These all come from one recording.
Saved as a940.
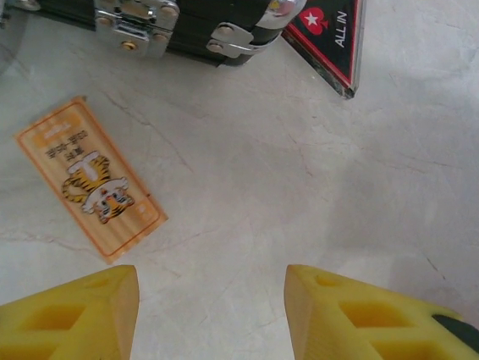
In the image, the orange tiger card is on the left.
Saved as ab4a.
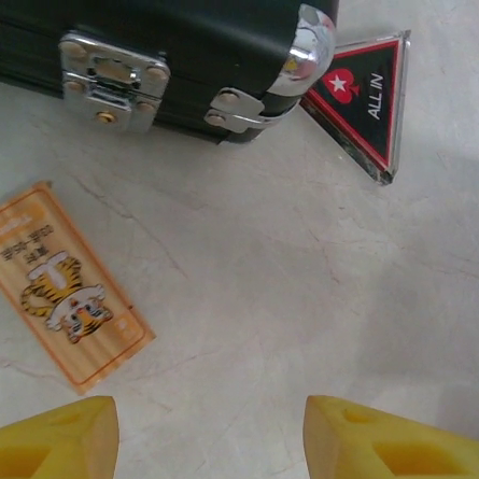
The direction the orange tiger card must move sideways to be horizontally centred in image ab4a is right.
